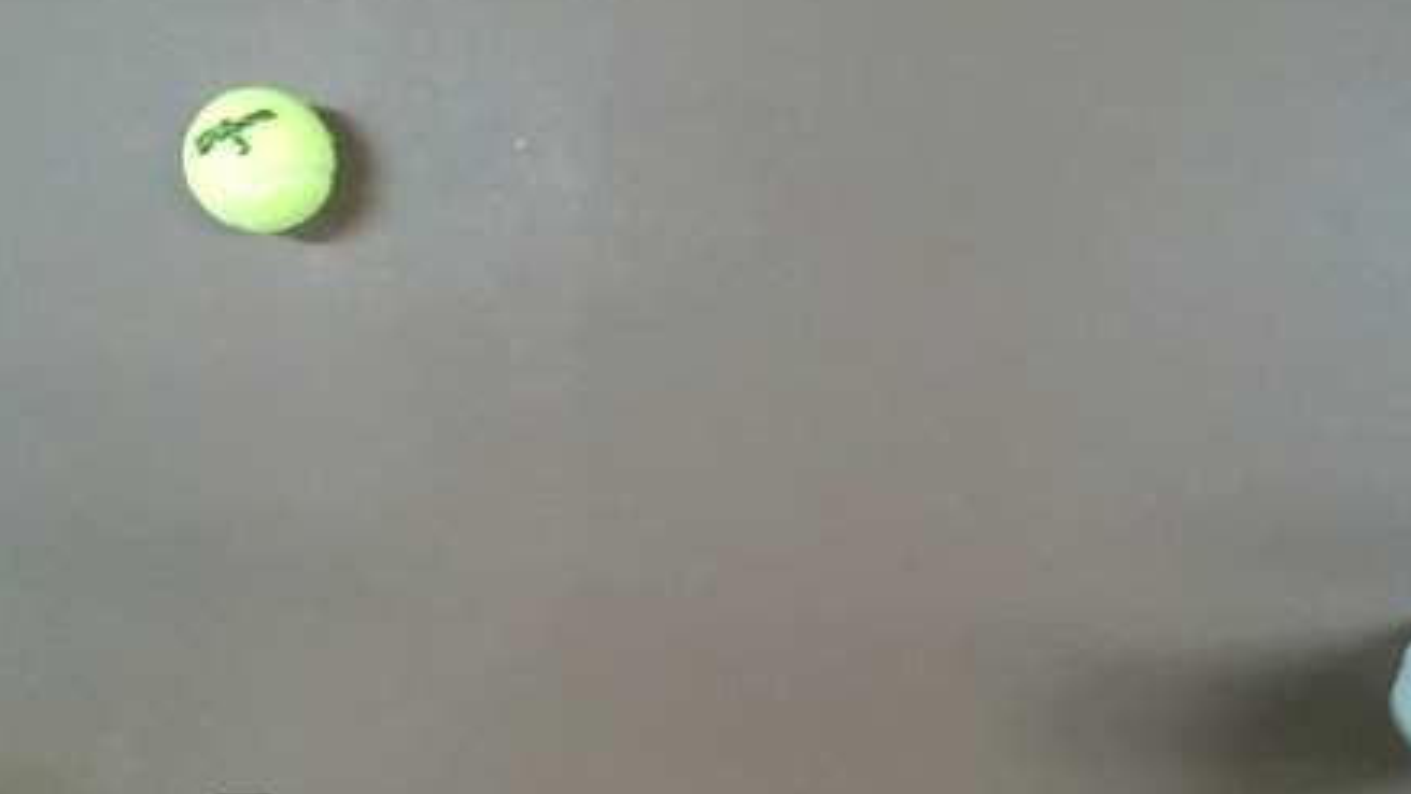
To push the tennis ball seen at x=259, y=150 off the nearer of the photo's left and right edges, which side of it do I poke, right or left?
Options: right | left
right
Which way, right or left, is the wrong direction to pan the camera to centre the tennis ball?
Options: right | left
right
